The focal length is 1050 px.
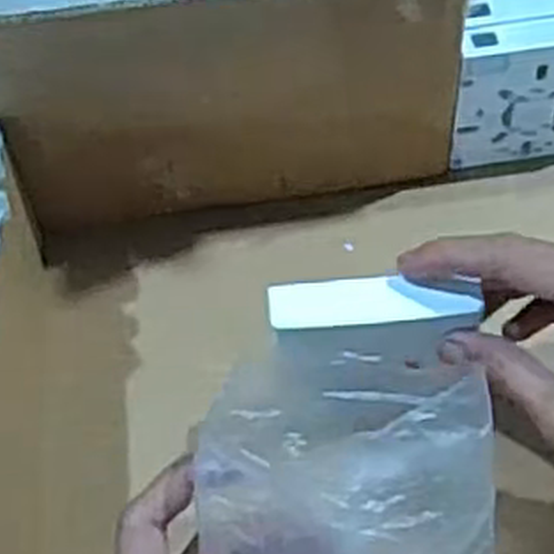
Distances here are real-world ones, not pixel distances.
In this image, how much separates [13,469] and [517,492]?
22.4 centimetres

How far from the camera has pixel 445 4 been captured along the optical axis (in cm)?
45.9

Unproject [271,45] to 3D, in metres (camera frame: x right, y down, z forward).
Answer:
(-0.002, -0.105, 0.464)

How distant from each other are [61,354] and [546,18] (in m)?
0.293

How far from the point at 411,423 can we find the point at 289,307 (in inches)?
3.15

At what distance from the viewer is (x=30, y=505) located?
0.476 meters

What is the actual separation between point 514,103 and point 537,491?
194mm

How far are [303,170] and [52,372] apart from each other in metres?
0.161

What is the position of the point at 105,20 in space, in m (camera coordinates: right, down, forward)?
(-0.075, -0.112, 0.446)

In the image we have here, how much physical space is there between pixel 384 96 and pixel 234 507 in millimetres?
220

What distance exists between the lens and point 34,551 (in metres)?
0.466

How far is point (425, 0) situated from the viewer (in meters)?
0.455

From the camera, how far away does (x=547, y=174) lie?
56.0 centimetres

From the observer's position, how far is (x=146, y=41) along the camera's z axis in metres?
0.459

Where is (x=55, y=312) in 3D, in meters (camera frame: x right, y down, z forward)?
(-0.110, 0.017, 0.526)

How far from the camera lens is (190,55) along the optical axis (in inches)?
18.48

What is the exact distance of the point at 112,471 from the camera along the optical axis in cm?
49.0

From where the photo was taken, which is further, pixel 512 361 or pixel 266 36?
pixel 266 36

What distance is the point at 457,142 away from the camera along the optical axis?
0.556 meters
